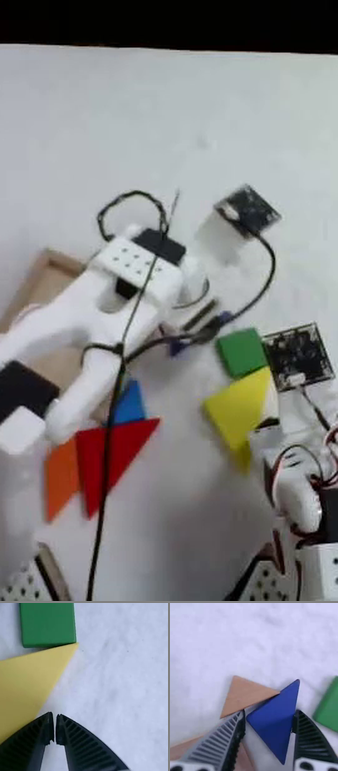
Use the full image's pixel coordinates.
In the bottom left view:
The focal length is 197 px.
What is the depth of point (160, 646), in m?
0.146
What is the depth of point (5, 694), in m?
0.131
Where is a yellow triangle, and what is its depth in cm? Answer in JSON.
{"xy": [19, 690], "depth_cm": 13.2}
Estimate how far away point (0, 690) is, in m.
0.131
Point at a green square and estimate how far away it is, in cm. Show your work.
Pixel: (48, 618)
Edge pixels: (20, 619), (74, 616)
Size in pixels = √((74 - 20)² + (619 - 616)²) = 54 px
Real size ≈ 3.7 cm
Distance = focal length · real size / size in pixels = 197 · 3.7 / 54 = 13.5 cm
